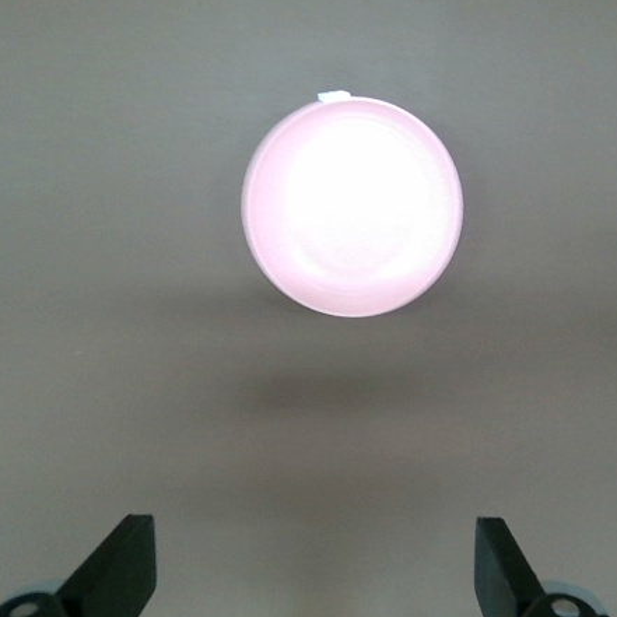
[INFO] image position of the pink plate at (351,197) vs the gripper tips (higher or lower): Higher.
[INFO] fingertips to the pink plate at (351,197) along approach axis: 36.0 cm.
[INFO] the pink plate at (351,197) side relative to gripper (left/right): Right.
